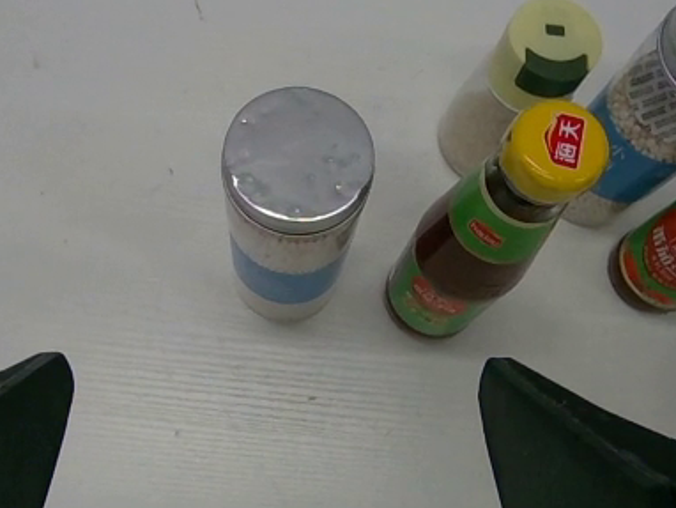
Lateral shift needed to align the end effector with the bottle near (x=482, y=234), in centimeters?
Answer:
7.3 centimeters right
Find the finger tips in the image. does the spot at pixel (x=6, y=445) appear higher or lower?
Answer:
lower
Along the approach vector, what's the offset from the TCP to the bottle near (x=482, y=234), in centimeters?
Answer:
9.9 centimeters
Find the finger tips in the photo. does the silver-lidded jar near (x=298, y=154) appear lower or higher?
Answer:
higher
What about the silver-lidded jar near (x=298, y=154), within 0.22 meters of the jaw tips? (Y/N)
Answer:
Y
